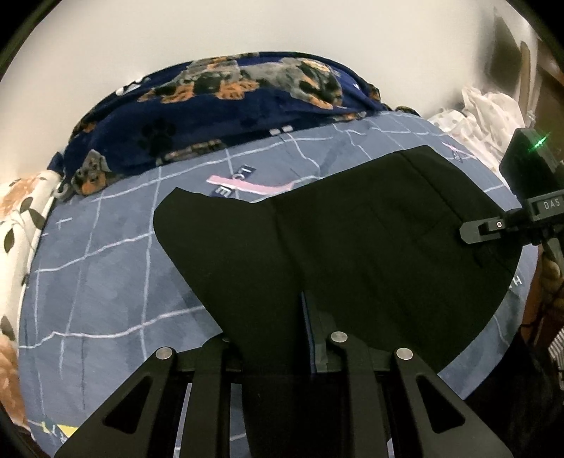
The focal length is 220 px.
how far is the navy dog-print blanket at (219, 106) from the spot at pixel (102, 260) in real life
Measure in cm.
30.4 cm.

How far away does the navy dog-print blanket at (219, 106) sit from the point where this was shot in cm?
31.2 cm.

I'm trying to figure out if the spot at pixel (308, 122) or the spot at pixel (161, 305) is closer to the camera. Which?
The spot at pixel (161, 305).

is the camera less than 8.3 cm away from the blue bed sheet at (106, 268)
Write 1 for yes and 0 for no.
0

Where along the depth axis is the spot at pixel (293, 138), counting from the camera in cm?
37.0 cm.

What's the range from the camera to the spot at pixel (221, 161) in cm?
33.3 cm.

